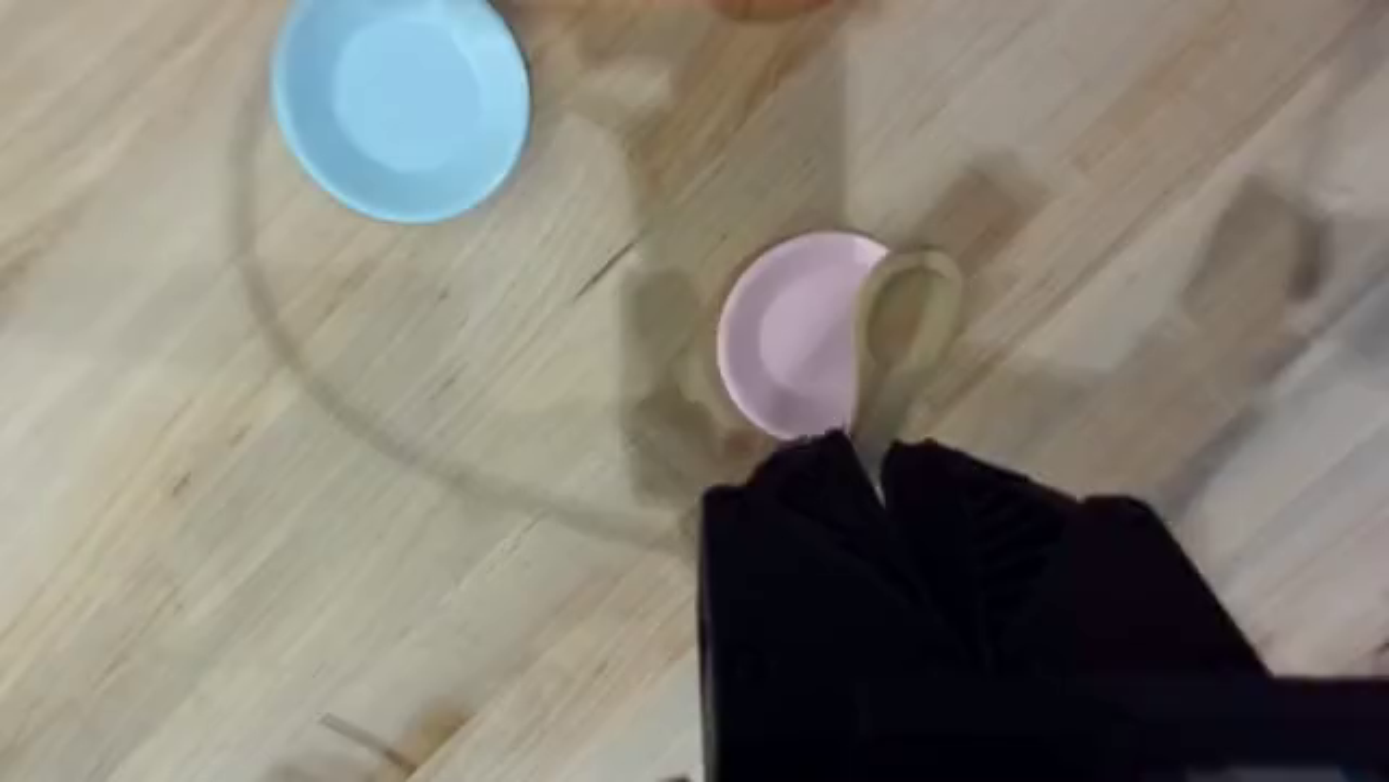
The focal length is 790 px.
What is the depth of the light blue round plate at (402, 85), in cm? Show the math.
Physical size: about 7.8 cm
Opposite edges: (276, 111), (528, 111)
Size in the image = 528 - 276 = 252 px
Depth = focal length * physical size / size in the image = 790 * 7.8 / 252 = 24.5 cm
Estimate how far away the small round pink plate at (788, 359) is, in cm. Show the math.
Physical size: about 7.5 cm
Opposite edges: (770, 433), (816, 232)
Size in the image = sqrt((816 - 770)^2 + (433 - 232)^2) = 206 px
Depth = focal length * physical size / size in the image = 790 * 7.5 / 206 = 28.8 cm
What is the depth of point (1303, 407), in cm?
33.1
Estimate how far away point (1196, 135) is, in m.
0.293
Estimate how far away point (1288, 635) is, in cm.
36.5
